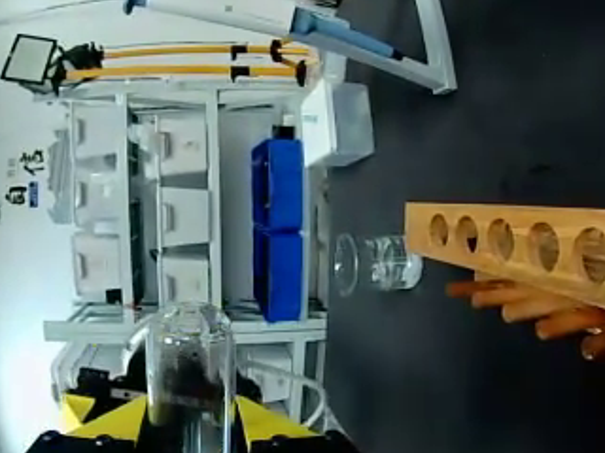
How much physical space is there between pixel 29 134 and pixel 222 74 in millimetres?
1338

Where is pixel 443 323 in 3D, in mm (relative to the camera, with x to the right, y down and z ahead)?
(145, 92, 375)

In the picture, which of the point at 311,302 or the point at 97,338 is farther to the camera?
the point at 311,302

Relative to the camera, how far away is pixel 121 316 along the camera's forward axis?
1.88 meters

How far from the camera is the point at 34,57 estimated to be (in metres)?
1.32

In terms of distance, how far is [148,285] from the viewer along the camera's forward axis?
2119mm

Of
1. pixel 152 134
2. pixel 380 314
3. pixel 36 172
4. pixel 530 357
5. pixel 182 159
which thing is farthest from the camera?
pixel 36 172

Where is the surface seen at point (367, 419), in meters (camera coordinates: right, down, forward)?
(0.109, 0.275, 0.532)

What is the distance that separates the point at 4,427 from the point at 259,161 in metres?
2.62

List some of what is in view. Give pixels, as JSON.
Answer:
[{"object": "rack", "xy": [585, 259]}]

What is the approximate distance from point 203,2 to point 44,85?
154.9 cm

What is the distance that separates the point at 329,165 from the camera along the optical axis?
608mm

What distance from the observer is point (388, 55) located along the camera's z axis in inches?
11.10

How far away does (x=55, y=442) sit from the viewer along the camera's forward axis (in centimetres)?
7.6

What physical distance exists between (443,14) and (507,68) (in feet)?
0.35

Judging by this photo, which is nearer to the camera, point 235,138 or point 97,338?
point 97,338

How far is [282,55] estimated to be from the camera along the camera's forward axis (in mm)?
2021

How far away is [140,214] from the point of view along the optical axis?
2046 mm
